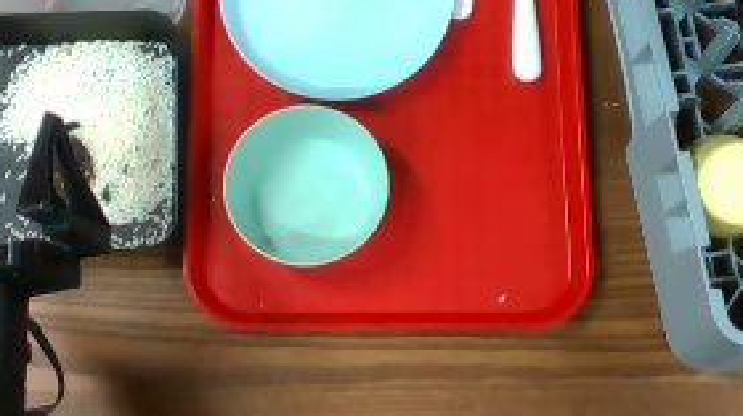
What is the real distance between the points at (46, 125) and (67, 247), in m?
0.074
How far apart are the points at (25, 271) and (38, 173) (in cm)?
5.6
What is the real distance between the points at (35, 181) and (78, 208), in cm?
4.6
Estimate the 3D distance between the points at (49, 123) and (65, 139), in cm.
1.7
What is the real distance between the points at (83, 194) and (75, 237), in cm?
3.3
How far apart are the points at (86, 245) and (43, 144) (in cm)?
6.5
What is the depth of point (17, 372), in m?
0.681
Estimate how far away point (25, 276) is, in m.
0.697
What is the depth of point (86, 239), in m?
0.708
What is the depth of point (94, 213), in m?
0.721
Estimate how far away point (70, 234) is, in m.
0.697
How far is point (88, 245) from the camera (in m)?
0.718
